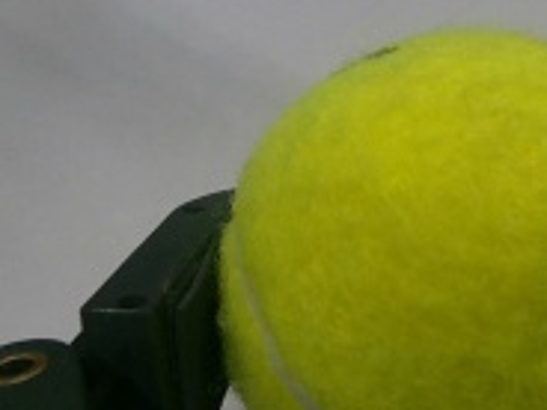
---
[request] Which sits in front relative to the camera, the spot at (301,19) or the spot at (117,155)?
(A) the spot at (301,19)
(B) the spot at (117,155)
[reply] (B)
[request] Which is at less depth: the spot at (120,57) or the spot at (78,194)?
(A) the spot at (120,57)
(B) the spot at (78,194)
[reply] (B)
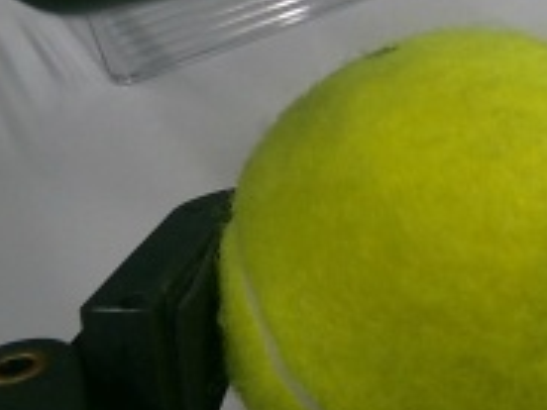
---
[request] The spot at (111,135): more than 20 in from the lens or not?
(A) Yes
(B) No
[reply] (B)
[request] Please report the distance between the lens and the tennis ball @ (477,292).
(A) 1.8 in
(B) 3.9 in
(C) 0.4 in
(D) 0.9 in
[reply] (A)
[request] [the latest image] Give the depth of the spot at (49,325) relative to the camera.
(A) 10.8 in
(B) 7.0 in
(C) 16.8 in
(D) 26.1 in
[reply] (B)
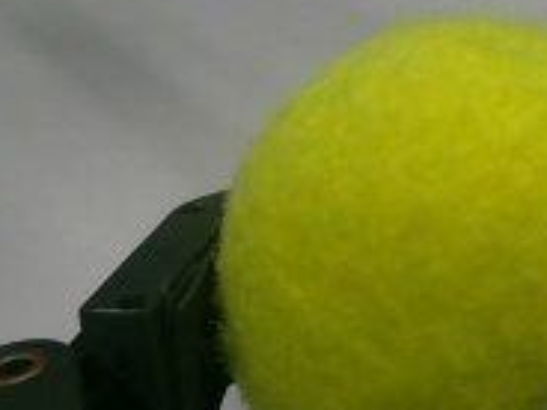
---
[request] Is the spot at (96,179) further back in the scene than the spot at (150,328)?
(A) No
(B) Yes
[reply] (B)
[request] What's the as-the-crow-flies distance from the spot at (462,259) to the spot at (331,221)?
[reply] 0.5 in
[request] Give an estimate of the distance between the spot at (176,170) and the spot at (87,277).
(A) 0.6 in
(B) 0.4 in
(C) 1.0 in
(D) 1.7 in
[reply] (D)
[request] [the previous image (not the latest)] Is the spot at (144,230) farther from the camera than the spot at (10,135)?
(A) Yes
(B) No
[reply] (B)
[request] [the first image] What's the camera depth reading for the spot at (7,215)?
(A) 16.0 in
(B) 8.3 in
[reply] (B)
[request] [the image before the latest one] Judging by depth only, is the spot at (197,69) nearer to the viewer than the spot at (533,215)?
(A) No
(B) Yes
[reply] (A)
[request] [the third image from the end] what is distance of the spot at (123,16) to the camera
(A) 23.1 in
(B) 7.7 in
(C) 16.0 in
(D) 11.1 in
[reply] (D)
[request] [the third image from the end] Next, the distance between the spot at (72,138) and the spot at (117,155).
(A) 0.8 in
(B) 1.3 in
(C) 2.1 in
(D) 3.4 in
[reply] (A)
